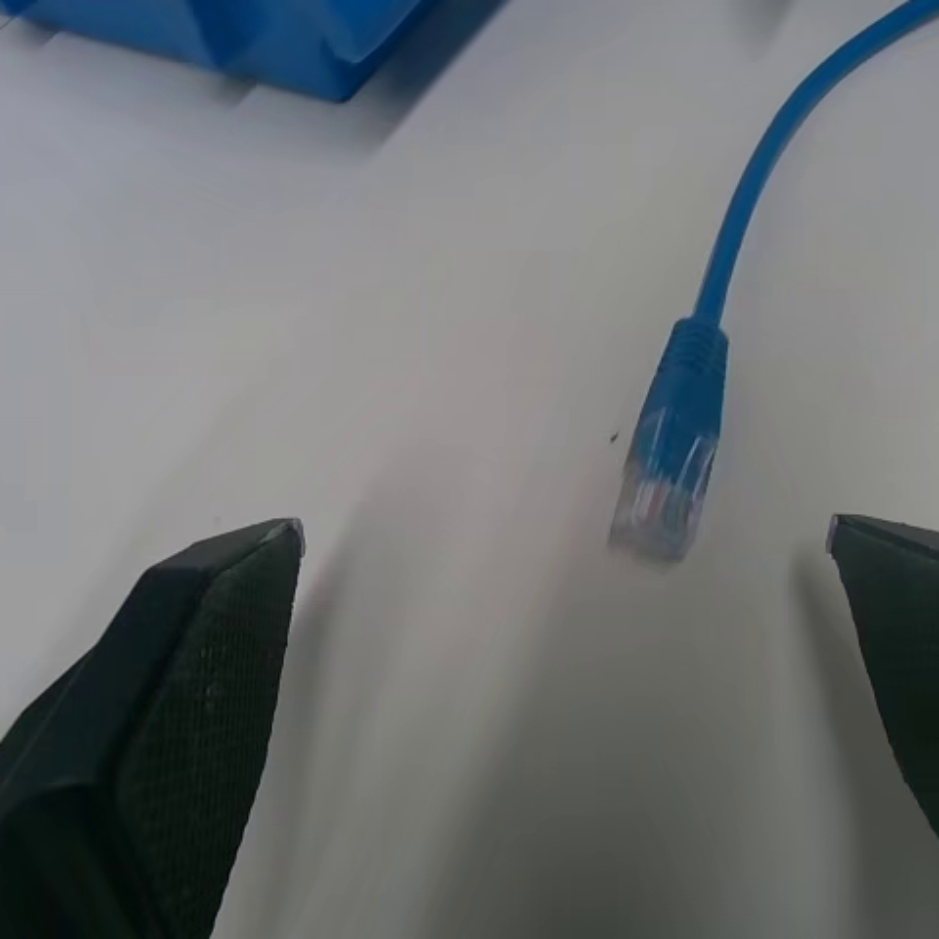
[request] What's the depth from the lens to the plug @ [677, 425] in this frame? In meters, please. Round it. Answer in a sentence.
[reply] In camera coordinates, the plug @ [677, 425] has a depth of 0.12 meters.
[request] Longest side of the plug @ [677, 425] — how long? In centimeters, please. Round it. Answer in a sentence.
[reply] End to end, the plug @ [677, 425] spans about 4 centimeters.
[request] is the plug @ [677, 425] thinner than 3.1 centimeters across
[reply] Yes
